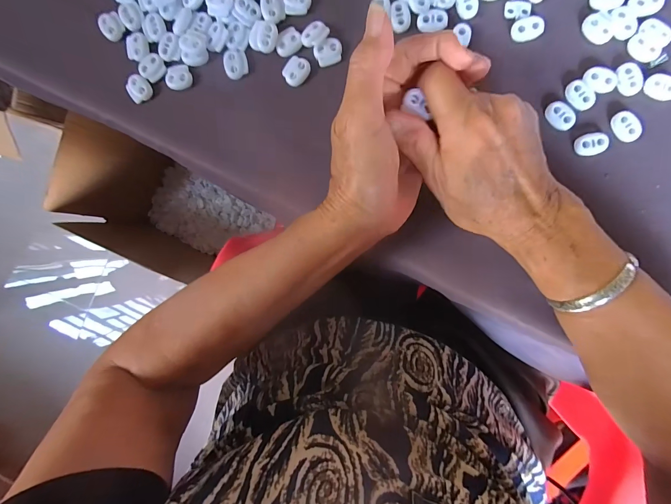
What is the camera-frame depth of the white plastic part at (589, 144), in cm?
24.8
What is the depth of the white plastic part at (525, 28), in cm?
24.9
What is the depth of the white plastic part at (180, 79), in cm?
27.9
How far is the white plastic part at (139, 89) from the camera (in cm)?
28.5
